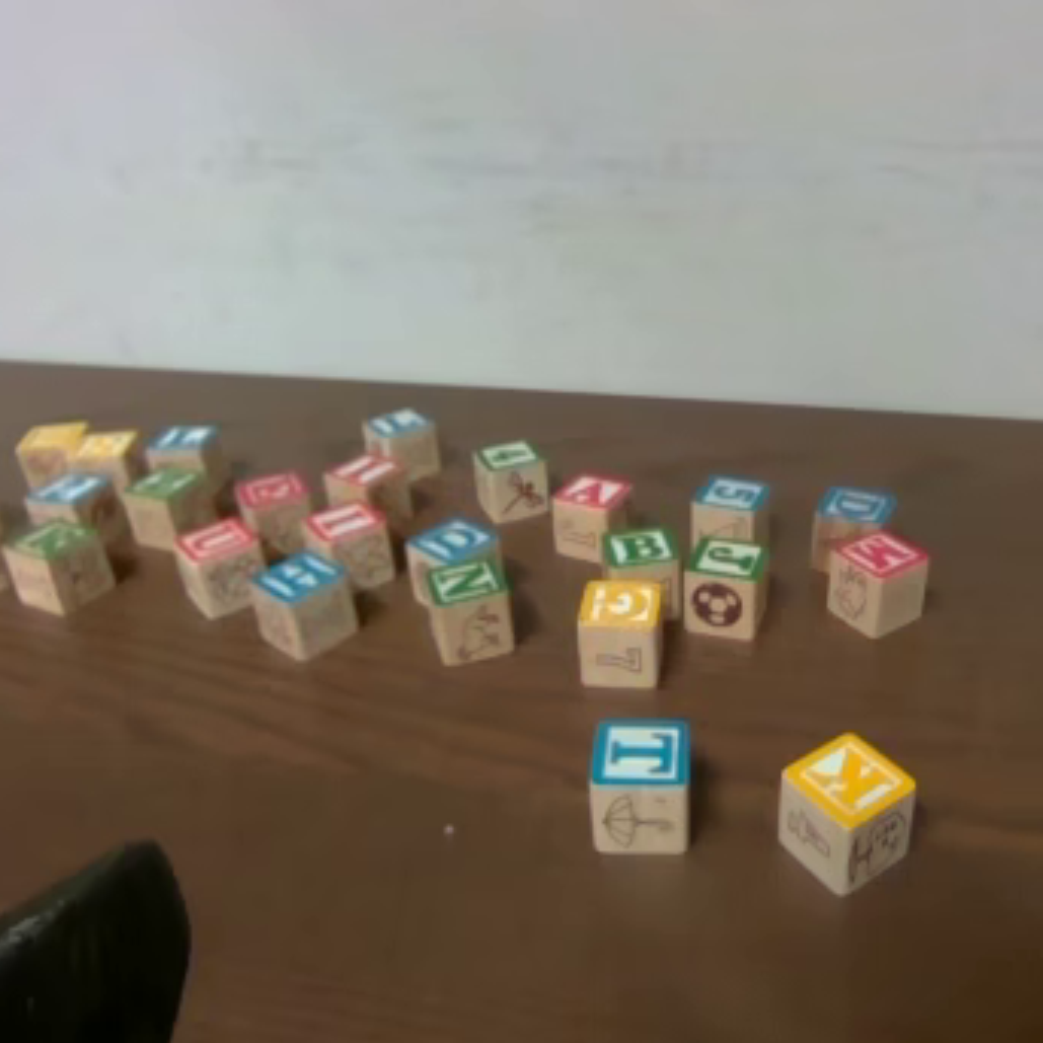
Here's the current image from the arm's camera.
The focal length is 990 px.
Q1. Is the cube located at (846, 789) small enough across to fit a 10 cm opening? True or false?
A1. True.

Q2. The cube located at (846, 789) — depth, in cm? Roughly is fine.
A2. The cube located at (846, 789) is at a depth of 30 cm.

